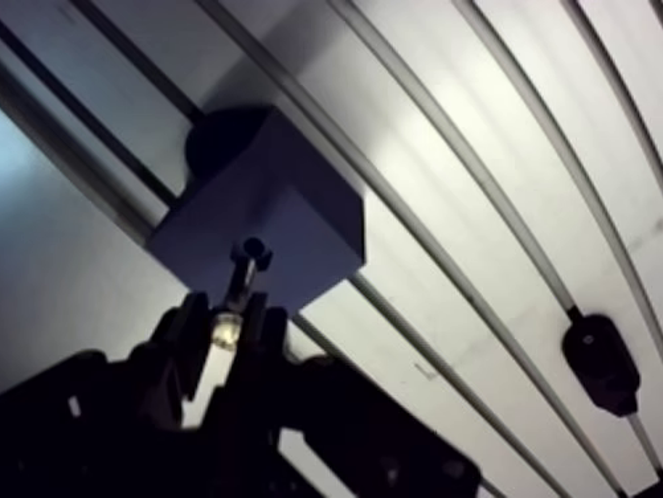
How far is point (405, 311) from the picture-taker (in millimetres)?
325

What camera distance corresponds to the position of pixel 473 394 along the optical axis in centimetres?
37.1

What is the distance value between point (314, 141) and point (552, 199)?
0.14 metres

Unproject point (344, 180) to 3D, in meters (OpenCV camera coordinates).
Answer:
(0.007, -0.038, 0.279)

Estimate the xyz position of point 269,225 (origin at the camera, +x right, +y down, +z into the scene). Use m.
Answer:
(-0.027, -0.010, 0.220)

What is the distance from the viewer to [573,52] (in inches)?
9.37

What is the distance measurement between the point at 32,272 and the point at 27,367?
0.10 m

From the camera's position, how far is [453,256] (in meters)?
0.30

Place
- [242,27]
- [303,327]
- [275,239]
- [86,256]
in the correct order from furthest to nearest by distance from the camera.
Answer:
[303,327], [86,256], [242,27], [275,239]

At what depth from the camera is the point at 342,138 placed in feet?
0.91

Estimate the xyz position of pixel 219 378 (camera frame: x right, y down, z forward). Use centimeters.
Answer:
(-8.0, 9.2, 34.9)

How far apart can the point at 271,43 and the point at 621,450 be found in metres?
0.46

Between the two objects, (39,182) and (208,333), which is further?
(39,182)

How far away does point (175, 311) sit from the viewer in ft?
0.53

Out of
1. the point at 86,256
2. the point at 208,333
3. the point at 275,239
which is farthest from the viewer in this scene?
the point at 86,256

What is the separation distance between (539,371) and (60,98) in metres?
0.38

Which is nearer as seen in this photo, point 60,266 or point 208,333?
point 208,333

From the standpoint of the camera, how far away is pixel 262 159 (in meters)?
0.21

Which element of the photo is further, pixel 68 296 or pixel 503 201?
pixel 68 296

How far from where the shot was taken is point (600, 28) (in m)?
0.23

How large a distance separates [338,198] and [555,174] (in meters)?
0.13

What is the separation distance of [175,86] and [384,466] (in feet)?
0.79

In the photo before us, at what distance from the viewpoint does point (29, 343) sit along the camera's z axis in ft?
1.13
